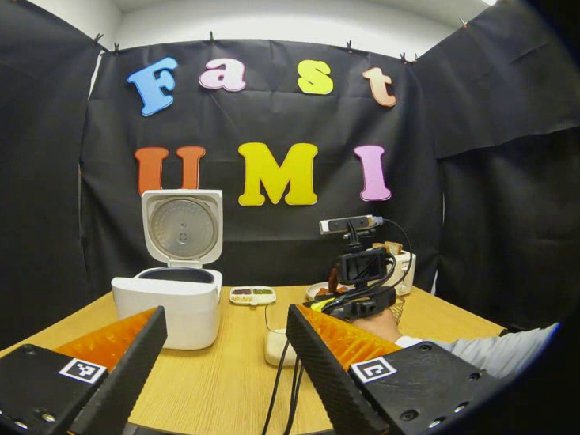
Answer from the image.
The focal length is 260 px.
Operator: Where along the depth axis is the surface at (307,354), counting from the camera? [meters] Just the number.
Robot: 0.114
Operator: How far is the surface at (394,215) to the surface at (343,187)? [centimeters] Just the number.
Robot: 27.8
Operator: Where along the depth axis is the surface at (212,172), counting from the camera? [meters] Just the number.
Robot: 0.972
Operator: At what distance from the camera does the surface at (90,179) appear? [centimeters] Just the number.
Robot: 80.2
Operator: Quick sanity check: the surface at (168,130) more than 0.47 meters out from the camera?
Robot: Yes
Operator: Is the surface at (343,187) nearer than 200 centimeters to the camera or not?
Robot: Yes
